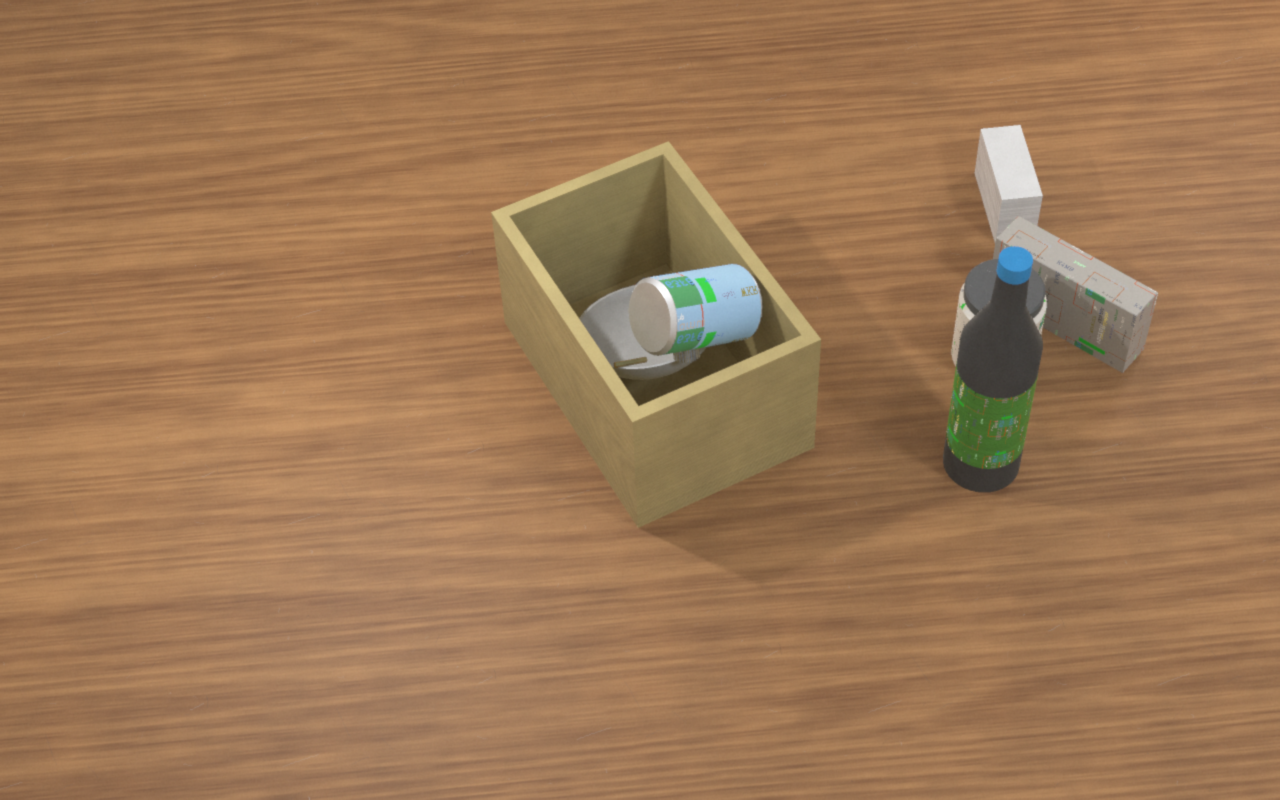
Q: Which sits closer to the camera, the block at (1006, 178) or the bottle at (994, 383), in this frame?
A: I'd say the bottle.
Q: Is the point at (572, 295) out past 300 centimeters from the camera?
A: no
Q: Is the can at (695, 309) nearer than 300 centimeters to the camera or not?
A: yes
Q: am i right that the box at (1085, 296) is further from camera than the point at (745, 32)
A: no
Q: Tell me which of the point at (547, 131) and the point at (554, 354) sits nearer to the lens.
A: The point at (554, 354) is closer to the camera.
